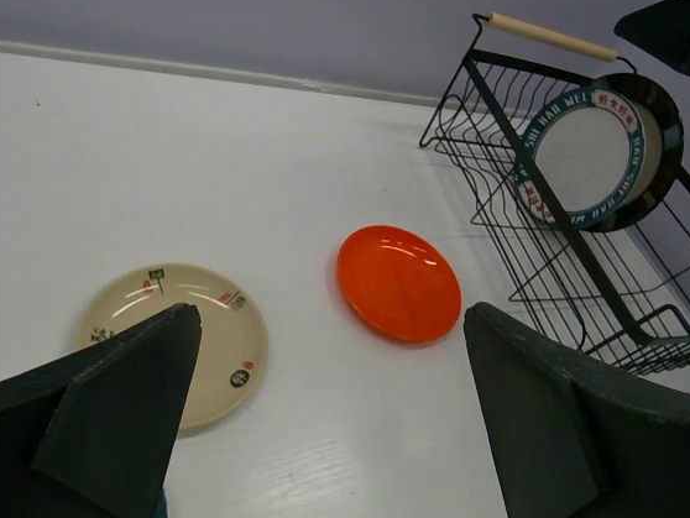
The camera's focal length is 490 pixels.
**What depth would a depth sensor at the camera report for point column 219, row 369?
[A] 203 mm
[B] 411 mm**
B

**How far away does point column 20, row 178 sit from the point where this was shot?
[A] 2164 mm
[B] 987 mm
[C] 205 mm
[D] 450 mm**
D

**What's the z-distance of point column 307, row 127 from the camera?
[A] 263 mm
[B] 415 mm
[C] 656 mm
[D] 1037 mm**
C

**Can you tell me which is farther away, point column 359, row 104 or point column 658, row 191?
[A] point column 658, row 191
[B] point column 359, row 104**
B

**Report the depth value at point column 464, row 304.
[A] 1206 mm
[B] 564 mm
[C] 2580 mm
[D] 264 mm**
B

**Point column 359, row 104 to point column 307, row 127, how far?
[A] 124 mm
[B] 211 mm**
A

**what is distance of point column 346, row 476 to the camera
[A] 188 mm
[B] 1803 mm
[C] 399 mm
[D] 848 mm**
C

